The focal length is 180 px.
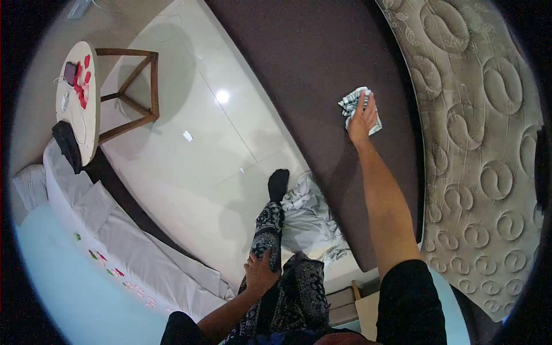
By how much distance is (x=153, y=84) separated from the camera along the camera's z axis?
67.2 cm

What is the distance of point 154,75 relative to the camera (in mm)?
650

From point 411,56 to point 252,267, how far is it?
32.03 inches

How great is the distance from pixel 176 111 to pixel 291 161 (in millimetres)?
664

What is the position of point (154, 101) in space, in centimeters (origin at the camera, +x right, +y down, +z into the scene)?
(-67.0, -36.7, 71.1)

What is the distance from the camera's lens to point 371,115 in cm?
48.3

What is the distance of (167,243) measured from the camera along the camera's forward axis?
112.2 cm

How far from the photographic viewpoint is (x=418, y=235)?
2.626 ft

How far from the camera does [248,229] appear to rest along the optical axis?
1.142 metres

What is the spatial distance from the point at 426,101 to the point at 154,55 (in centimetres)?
120.3

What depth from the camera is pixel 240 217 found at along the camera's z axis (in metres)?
1.078

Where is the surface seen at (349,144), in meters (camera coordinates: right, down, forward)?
(0.228, -0.088, 0.548)

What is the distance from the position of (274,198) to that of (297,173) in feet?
0.632

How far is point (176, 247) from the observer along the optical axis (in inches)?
46.53

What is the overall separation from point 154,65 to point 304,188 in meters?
1.040

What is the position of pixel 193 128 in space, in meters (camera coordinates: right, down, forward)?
(-0.443, -0.215, 0.814)

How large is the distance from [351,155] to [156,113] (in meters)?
0.959

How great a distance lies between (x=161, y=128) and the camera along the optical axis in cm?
79.2
